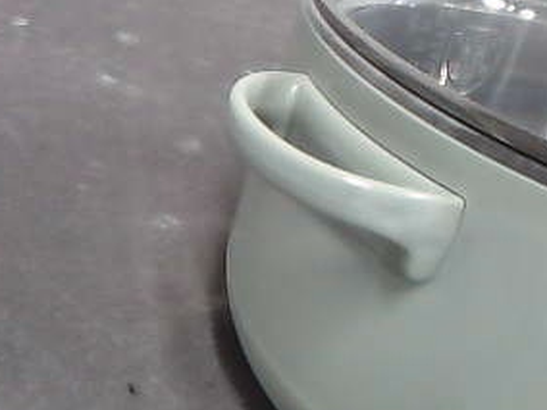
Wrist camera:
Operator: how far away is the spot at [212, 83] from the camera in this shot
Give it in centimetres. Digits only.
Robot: 55.1
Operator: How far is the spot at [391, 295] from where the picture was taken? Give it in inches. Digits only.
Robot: 9.4
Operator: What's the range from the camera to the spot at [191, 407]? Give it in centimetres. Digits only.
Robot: 30.6
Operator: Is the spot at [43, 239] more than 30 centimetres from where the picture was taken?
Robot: yes
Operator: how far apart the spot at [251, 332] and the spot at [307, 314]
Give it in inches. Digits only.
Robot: 1.5
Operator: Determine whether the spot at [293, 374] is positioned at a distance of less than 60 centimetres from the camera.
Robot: yes
